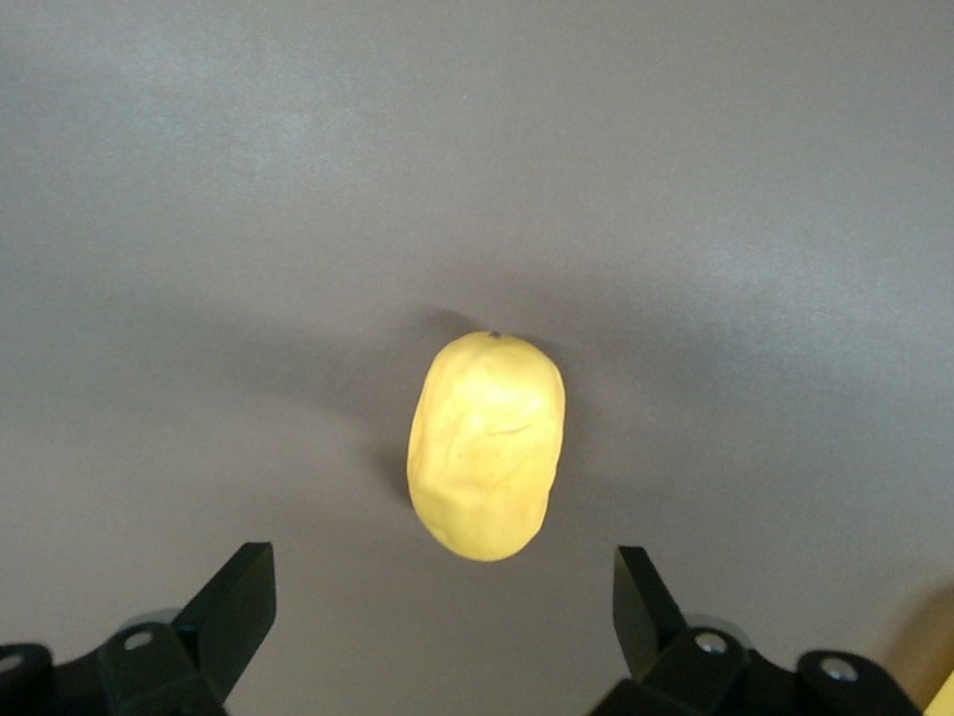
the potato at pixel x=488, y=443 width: 5.5 cm
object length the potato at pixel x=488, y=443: 8.4 cm
